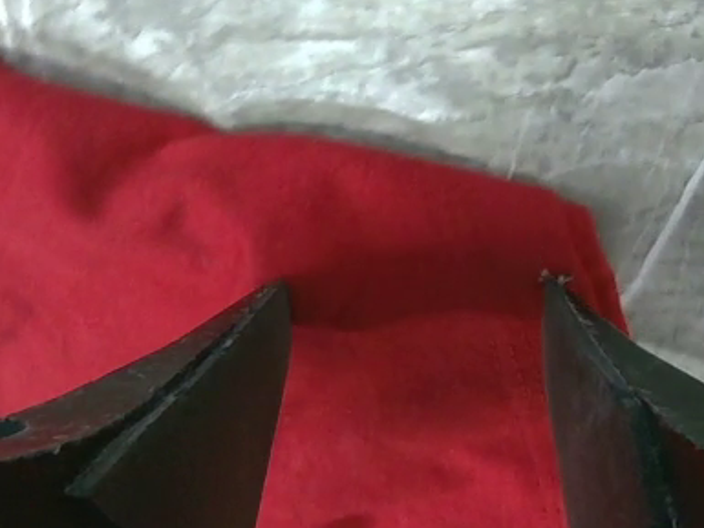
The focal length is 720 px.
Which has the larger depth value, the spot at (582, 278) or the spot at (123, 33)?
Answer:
The spot at (123, 33).
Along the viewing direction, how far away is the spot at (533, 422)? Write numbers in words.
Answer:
One hundred sixty-one millimetres.
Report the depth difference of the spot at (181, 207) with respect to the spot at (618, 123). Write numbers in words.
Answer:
Forty-four millimetres.
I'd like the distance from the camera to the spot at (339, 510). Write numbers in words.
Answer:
Two hundred five millimetres.
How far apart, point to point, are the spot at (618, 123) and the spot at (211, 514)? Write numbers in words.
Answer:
Ninety-three millimetres.
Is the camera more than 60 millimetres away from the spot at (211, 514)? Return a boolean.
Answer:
True
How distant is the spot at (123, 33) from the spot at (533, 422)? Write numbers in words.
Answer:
One hundred twenty-nine millimetres.
